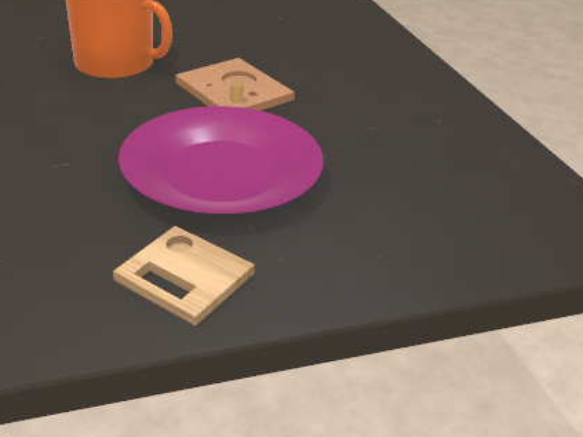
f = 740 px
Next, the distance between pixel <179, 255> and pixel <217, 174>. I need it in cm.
11.5
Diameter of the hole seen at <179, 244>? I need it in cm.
1.9
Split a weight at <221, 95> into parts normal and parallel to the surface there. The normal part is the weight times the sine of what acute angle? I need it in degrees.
89
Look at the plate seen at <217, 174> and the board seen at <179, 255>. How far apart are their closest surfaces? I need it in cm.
1.3
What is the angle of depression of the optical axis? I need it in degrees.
36
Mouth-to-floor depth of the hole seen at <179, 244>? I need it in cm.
0.7
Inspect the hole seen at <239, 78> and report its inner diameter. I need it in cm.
3.6
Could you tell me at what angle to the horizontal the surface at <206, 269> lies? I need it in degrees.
0
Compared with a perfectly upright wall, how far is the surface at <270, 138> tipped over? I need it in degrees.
65
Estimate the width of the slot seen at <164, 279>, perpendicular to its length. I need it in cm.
1.6
